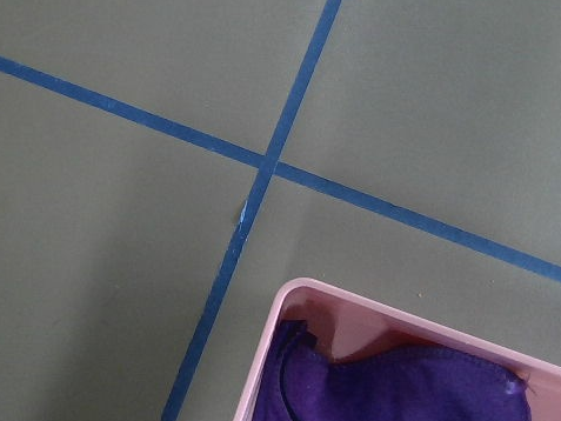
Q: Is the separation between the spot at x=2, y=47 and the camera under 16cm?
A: No
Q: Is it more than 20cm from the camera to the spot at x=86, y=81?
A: Yes
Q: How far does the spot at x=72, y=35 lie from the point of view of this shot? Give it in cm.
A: 38.7
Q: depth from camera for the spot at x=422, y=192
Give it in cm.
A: 37.9
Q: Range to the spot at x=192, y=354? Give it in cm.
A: 36.0
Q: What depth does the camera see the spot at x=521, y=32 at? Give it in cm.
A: 39.8
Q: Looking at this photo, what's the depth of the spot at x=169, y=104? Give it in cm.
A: 38.2
